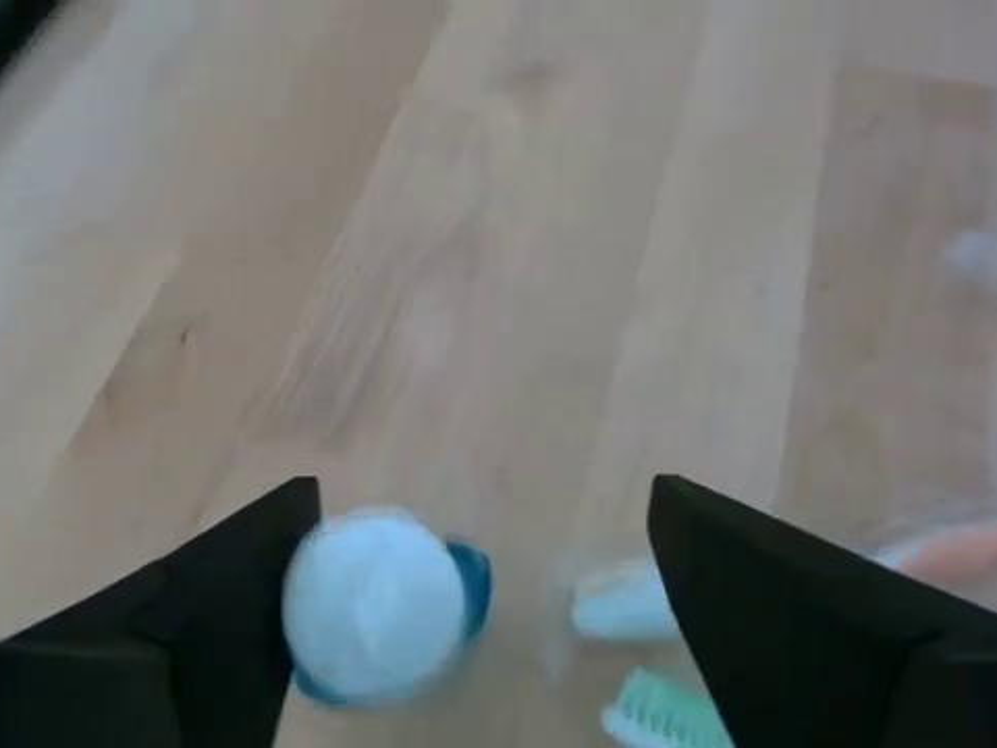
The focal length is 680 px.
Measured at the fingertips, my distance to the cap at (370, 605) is 36 mm.
